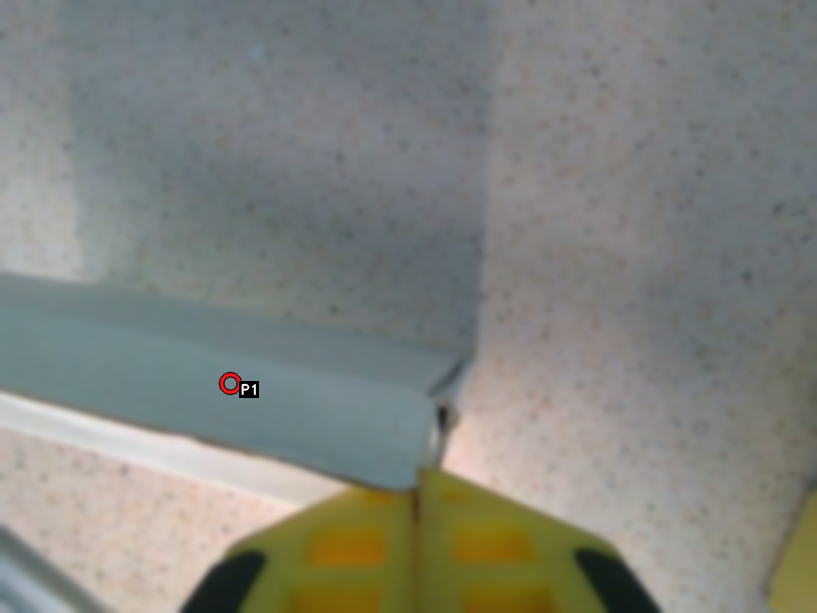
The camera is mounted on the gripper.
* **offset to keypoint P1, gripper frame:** Left by 3.7 cm; up by 1.6 cm; forward by 1.3 cm
